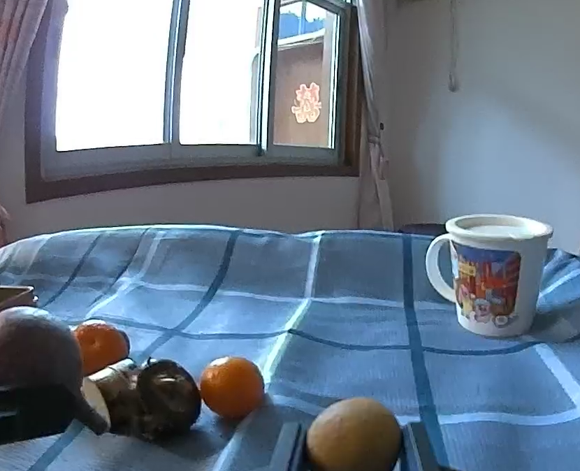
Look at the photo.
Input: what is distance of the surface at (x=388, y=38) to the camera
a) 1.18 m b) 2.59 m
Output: b) 2.59 m
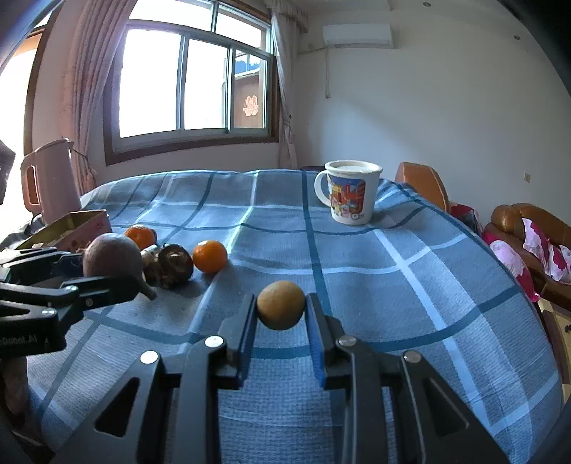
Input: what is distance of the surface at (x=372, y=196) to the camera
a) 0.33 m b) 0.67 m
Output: a) 0.33 m
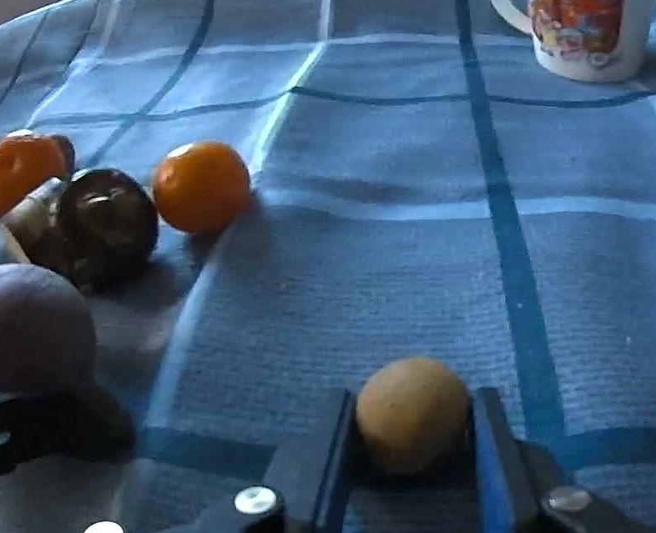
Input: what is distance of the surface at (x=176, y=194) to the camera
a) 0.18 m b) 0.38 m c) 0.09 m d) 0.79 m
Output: a) 0.18 m
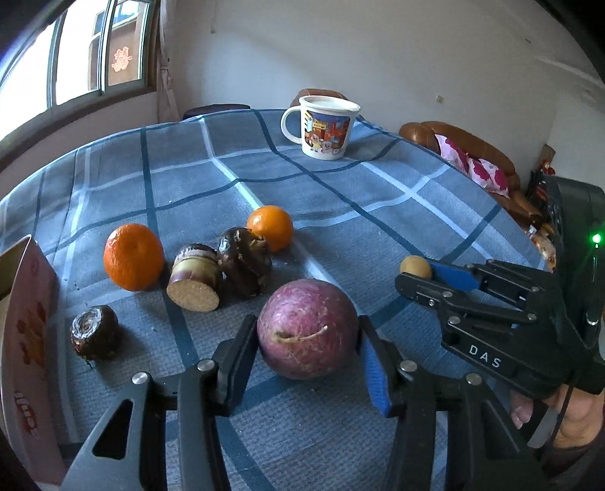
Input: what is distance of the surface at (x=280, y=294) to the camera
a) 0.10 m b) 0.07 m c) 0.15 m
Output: a) 0.10 m
